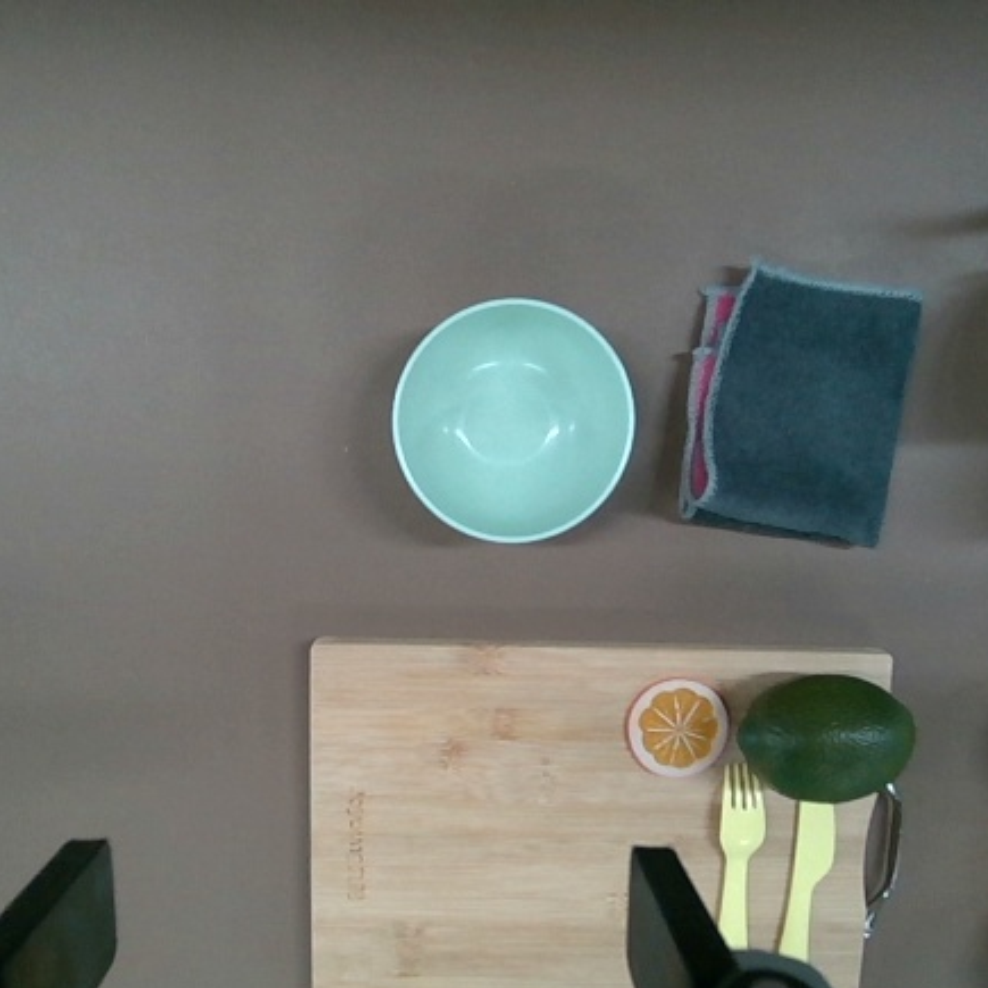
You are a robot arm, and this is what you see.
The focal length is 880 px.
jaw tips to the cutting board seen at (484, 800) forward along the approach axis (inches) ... 12.9
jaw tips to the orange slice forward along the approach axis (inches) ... 12.7
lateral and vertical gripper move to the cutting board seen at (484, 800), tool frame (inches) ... right by 1.6 and down by 4.9
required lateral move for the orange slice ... right
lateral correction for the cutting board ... right
